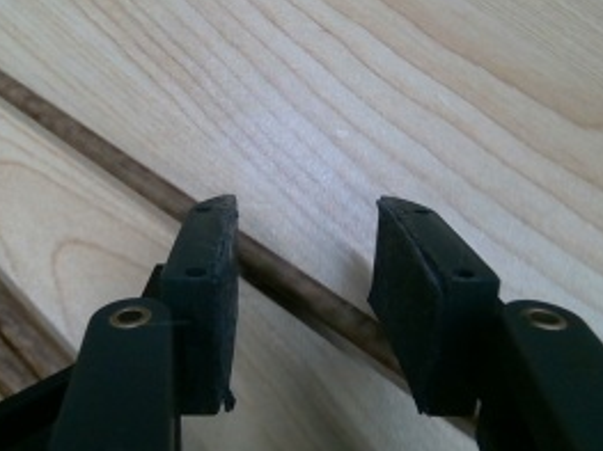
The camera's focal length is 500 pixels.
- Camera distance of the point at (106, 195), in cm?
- about 11.6 cm
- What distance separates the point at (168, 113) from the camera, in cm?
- about 12.6 cm
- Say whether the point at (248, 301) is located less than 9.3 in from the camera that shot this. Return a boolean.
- true
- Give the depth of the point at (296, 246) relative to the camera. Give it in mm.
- about 116 mm
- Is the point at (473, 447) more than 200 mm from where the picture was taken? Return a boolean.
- false
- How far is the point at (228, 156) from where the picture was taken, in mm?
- about 123 mm
